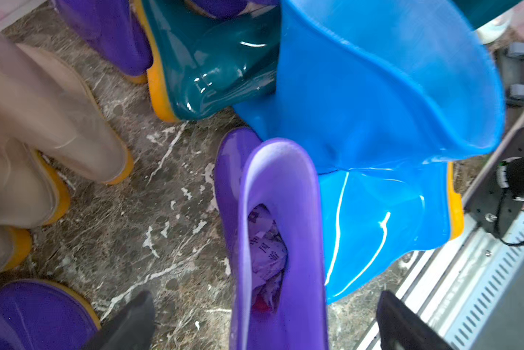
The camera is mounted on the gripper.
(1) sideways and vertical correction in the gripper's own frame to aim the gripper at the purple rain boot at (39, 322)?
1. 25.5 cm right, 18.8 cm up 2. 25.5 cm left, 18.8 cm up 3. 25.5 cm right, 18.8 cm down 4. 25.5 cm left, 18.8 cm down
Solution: 4
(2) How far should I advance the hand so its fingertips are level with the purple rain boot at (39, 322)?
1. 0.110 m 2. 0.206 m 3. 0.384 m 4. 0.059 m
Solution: 1
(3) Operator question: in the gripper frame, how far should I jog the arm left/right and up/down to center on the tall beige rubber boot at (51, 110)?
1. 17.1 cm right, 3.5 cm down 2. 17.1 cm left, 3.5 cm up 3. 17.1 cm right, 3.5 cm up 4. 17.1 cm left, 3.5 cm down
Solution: 2
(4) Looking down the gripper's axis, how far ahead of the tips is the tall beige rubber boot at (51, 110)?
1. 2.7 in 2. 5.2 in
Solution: 2
